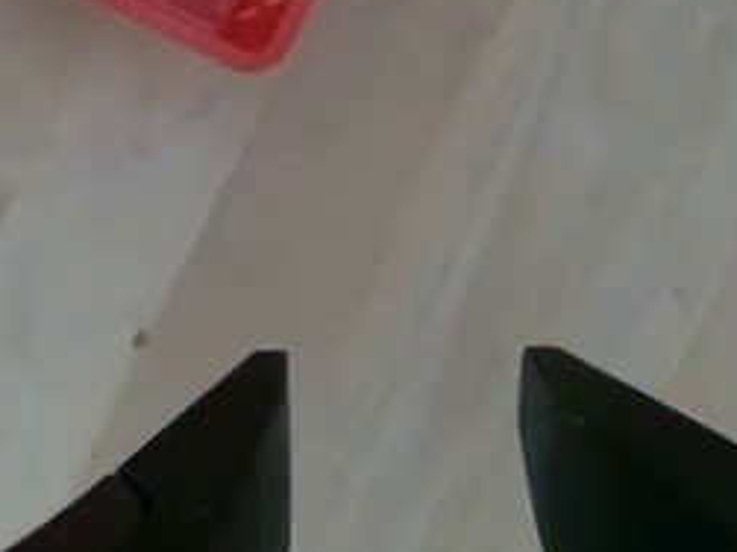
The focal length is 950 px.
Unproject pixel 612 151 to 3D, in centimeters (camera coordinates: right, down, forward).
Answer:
(6.9, -3.6, 27.2)

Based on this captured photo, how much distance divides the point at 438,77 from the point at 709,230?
91 millimetres

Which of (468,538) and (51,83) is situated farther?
(468,538)

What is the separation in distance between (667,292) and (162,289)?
0.14m

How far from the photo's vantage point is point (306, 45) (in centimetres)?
25.2

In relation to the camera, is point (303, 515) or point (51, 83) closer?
point (51, 83)

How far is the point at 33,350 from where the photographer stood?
0.24m

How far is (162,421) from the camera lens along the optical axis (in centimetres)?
25.0

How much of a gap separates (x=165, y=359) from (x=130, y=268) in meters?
0.03

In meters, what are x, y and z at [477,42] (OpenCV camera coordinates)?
(0.030, -0.065, 0.262)

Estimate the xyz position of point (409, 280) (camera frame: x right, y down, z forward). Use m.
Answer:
(0.011, 0.001, 0.262)

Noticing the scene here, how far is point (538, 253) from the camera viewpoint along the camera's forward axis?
269 millimetres

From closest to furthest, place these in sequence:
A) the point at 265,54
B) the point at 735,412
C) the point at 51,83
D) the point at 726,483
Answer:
the point at 726,483, the point at 265,54, the point at 51,83, the point at 735,412

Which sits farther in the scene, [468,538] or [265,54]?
[468,538]

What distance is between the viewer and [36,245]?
240 mm

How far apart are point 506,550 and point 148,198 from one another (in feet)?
0.45

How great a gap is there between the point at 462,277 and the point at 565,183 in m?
0.04

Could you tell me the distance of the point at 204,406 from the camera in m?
0.09

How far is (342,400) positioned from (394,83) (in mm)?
87

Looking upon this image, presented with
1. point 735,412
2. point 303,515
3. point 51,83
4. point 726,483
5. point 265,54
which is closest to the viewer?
point 726,483

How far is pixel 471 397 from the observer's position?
0.27 metres

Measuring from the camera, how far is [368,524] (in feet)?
0.86

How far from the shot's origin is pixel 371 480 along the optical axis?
263 millimetres
